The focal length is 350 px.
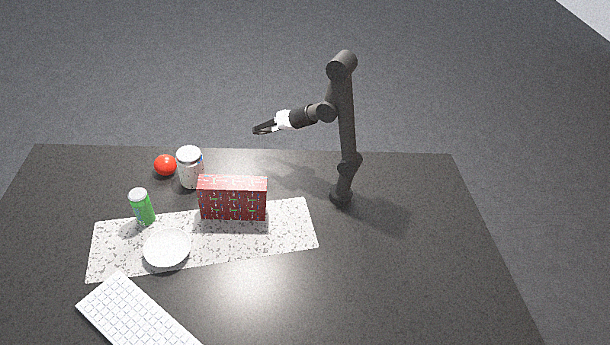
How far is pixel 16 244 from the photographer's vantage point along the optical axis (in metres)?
1.02

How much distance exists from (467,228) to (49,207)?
1.39m

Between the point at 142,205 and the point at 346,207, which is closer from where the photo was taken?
the point at 142,205

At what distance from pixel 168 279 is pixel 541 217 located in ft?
7.71

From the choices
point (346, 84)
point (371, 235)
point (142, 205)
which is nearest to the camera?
point (346, 84)

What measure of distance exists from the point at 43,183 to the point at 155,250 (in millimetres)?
481

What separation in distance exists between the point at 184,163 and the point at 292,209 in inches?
15.25

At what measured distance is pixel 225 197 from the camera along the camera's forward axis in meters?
1.07

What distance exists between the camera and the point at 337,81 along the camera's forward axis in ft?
3.04

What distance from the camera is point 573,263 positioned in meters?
2.11

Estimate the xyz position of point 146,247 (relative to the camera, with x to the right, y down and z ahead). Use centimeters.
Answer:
(-46.5, 22.1, 103.1)

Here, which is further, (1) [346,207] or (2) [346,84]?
(1) [346,207]

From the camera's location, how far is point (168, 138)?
2.42 metres

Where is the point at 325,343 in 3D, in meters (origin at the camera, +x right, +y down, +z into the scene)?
(0.056, 0.454, 0.934)

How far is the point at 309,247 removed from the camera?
3.684 feet

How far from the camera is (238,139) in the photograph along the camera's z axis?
98.16 inches

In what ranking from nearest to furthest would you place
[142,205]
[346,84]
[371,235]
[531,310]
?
[346,84] < [142,205] < [371,235] < [531,310]

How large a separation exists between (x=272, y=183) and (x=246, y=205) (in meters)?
0.20

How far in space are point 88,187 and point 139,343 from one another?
1.901 feet

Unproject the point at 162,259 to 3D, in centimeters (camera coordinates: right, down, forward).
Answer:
(-41.8, 25.5, 103.5)

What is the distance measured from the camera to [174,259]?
1.04m

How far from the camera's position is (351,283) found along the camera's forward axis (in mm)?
1057

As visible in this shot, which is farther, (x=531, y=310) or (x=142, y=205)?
(x=531, y=310)
